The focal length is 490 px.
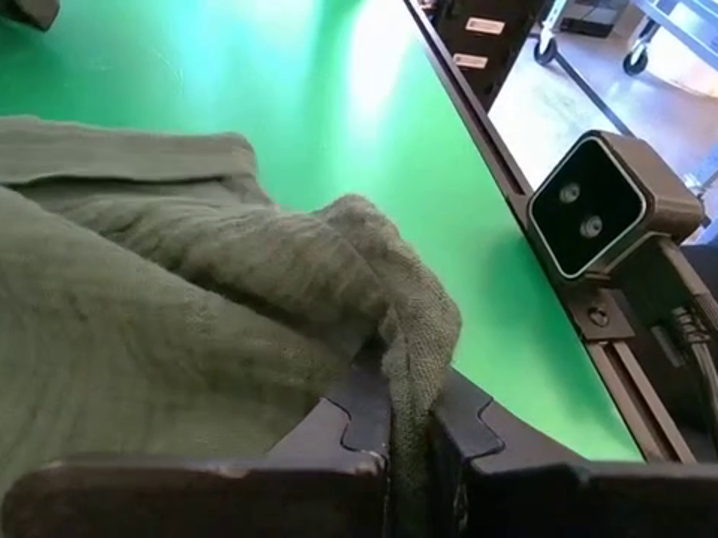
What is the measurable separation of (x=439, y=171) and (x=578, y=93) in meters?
2.564

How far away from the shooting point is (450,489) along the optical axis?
0.209ft

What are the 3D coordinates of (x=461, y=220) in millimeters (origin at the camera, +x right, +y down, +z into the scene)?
(44, -21, 215)

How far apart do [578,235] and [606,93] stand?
2724 mm

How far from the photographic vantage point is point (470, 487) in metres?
0.056

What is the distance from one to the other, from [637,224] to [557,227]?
34 millimetres

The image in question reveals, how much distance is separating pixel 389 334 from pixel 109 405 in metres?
0.072

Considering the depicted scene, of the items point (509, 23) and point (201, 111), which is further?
point (509, 23)

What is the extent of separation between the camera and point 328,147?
224 mm

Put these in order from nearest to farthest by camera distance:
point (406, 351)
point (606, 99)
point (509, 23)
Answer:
point (406, 351), point (509, 23), point (606, 99)

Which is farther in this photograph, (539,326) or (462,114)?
(462,114)

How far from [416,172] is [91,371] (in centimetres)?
16.3

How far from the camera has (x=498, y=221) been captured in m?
0.221

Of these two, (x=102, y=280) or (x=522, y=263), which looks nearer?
(x=102, y=280)

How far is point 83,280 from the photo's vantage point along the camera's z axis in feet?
0.389

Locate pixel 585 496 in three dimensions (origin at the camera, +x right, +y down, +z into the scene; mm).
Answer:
(16, 16, 35)

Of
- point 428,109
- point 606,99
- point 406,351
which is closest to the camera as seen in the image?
point 406,351

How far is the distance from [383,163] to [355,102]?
50 mm

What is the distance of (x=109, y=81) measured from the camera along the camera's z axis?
215 mm

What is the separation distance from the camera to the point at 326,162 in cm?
21.8

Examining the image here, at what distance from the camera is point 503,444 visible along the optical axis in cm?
6.1

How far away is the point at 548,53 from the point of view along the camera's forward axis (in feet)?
8.891

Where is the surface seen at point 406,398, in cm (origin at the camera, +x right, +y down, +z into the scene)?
(0.7, 2.1, 7.8)
